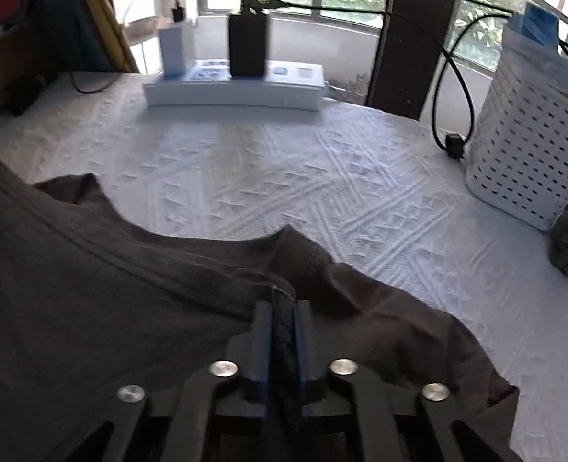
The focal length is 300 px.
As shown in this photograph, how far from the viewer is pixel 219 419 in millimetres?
61

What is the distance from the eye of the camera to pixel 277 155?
0.734 feet

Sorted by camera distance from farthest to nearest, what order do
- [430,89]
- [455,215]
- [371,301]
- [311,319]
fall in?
[430,89] > [455,215] > [371,301] > [311,319]

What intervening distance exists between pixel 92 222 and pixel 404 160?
242mm

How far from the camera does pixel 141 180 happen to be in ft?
0.664

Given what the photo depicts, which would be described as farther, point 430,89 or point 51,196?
point 430,89

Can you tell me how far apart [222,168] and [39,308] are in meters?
0.160

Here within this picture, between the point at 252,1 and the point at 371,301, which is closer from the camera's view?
the point at 371,301

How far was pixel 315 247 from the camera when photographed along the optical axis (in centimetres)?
15.2

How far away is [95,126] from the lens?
251mm

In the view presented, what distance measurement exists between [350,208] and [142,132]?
19.8 cm

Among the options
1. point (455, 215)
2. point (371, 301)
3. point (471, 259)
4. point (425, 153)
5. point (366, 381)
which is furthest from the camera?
point (425, 153)

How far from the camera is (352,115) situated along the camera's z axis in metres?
0.272

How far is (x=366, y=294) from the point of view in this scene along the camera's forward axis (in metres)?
0.144

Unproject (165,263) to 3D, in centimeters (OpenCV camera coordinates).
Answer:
(-6.2, 1.7, 14.6)

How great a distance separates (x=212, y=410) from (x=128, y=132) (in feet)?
0.869

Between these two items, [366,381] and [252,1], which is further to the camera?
[252,1]

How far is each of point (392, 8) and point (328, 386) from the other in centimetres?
32.9

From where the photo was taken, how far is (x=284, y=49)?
141.8cm

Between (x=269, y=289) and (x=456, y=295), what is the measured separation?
11.1cm

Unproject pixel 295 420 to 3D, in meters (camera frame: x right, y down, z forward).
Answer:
(0.005, 0.076, 0.101)

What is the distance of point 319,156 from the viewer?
0.224 meters

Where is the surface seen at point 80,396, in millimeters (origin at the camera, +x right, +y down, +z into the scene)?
(-96, 78, 98)
